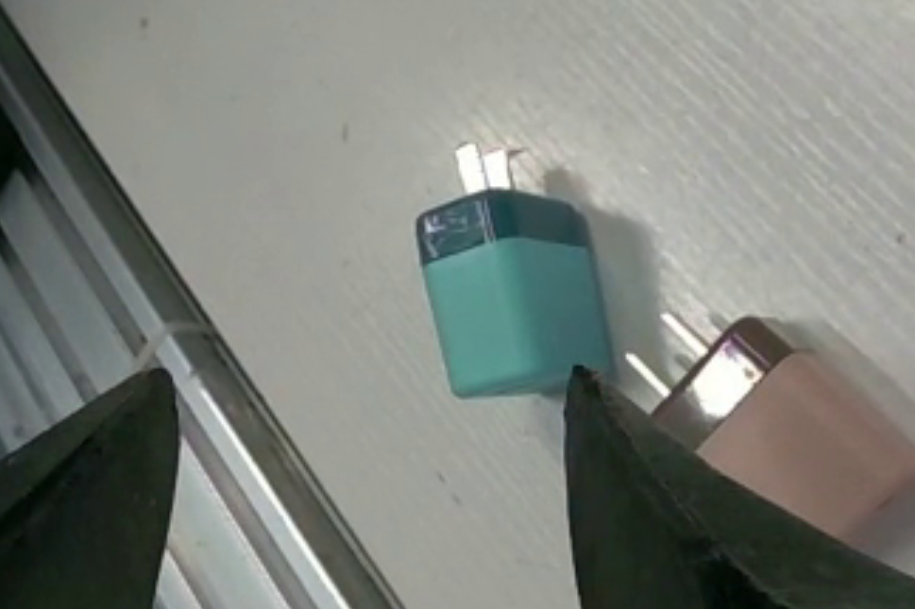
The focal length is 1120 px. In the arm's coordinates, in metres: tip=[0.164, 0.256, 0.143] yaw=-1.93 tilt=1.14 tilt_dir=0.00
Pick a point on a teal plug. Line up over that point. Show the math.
Teal plug: at (505, 253)
Where the gripper would land: (690, 406)
Offset right in the image ≈ -0.036 m
Offset up in the image ≈ 0.033 m
Image right, in the arm's axes = (cos(yaw), sin(yaw)) = (cos(-1.93), sin(-1.93)) = (-0.352, -0.936)
Image up, in the arm's axes = (-sin(yaw), cos(yaw)) = (0.936, -0.352)
Move = offset right × image right + offset up × image up = -0.036 × (-0.352, -0.936) + 0.033 × (0.936, -0.352) = (0.044, 0.022) m
New position = tip + move = (0.164, 0.256) + (0.044, 0.022) = (0.208, 0.278) m
Distance to move = √(0.044² + 0.022²) = 0.049 m
Lined up already (within 0.02 m)? 0.049 ≥ 0.02, so no
